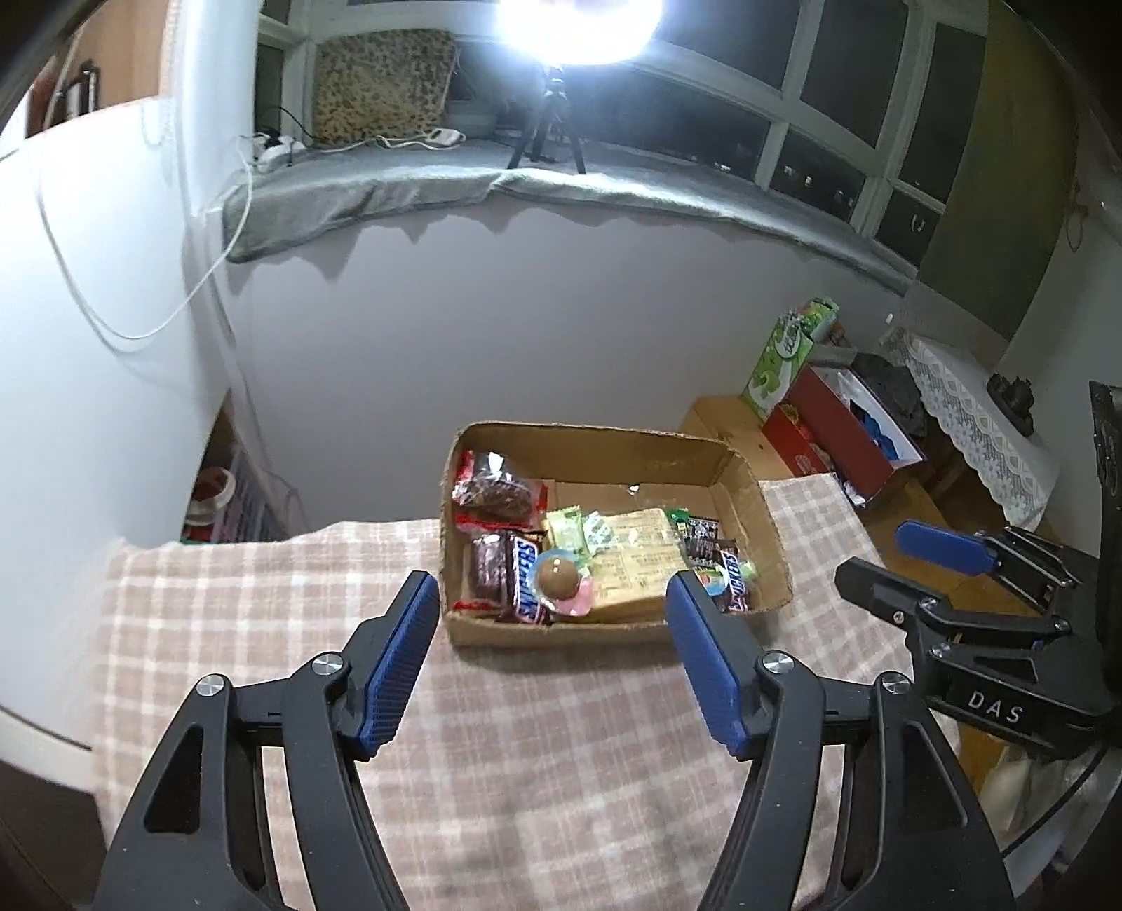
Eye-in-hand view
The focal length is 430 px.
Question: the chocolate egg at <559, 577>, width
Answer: around 3 centimeters

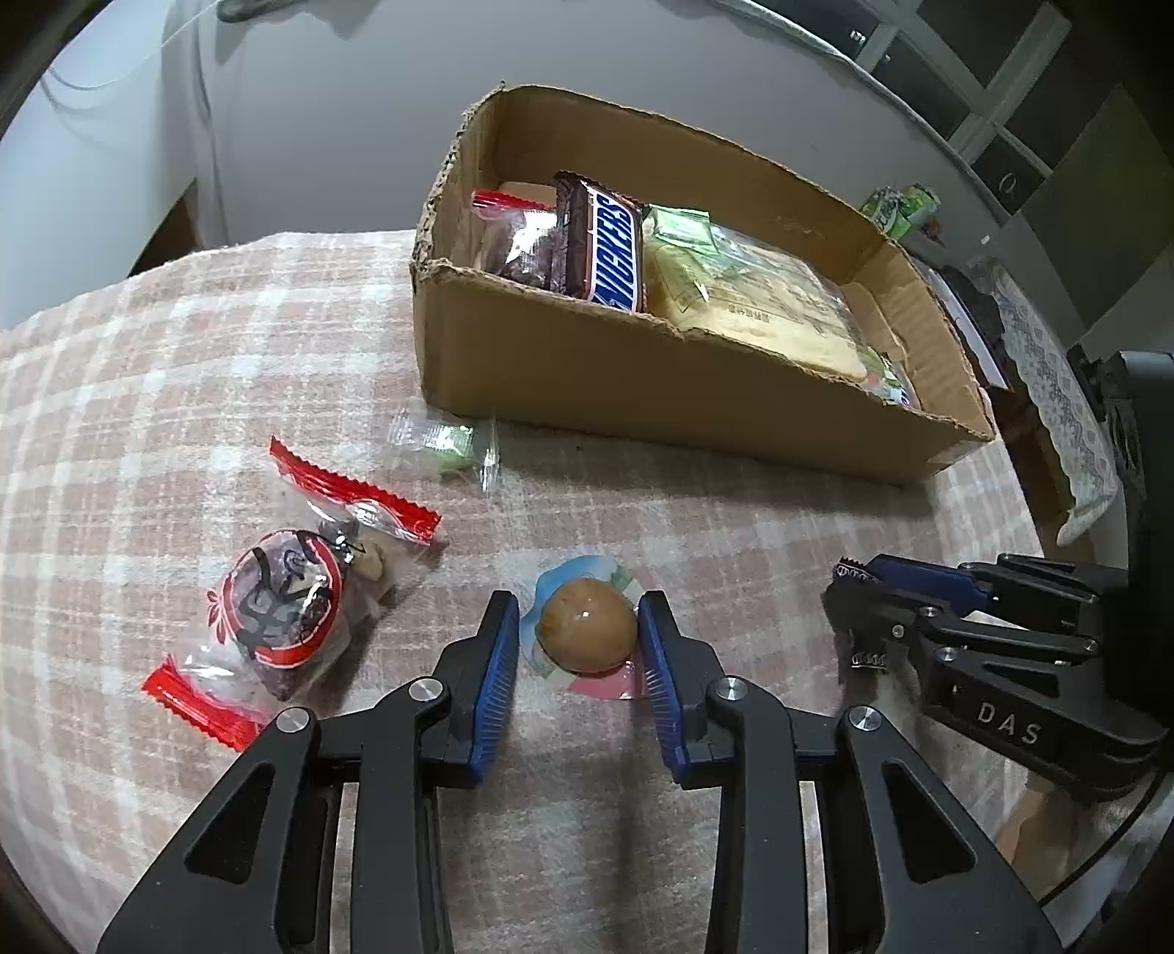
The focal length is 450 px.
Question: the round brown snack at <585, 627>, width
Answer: around 3 centimeters

